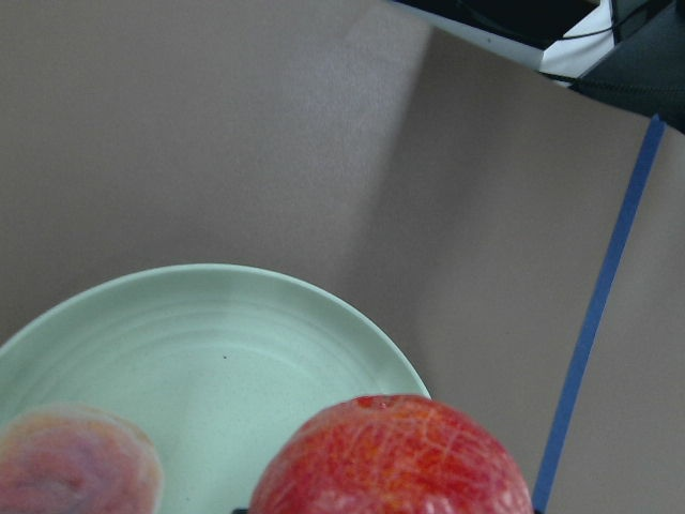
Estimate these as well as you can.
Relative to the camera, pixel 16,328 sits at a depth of 23 centimetres.
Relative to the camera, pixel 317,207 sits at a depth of 26 centimetres.
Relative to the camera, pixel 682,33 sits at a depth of 37 centimetres.
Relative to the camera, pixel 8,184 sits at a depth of 23 centimetres.
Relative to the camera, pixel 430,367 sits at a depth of 26 centimetres.
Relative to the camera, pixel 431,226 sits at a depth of 27 centimetres.
